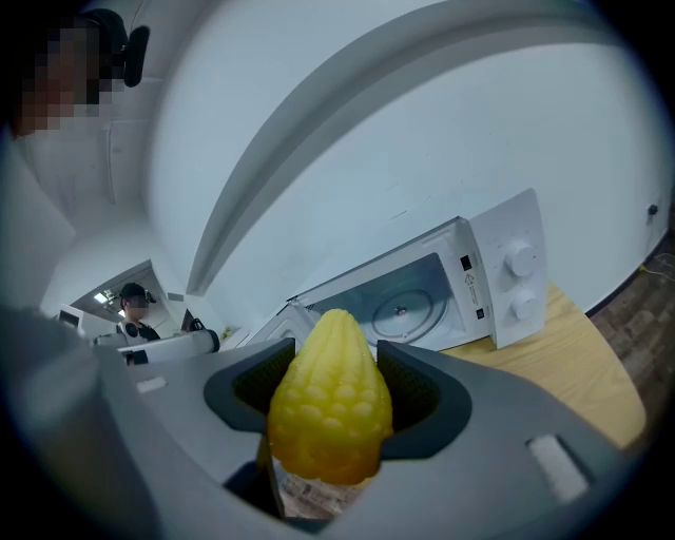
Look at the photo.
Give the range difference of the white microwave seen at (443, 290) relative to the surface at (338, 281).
0.090 meters
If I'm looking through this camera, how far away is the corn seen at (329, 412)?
0.053 meters
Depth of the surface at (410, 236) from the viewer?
0.214 meters
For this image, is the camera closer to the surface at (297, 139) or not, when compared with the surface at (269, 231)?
yes
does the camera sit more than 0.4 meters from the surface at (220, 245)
yes
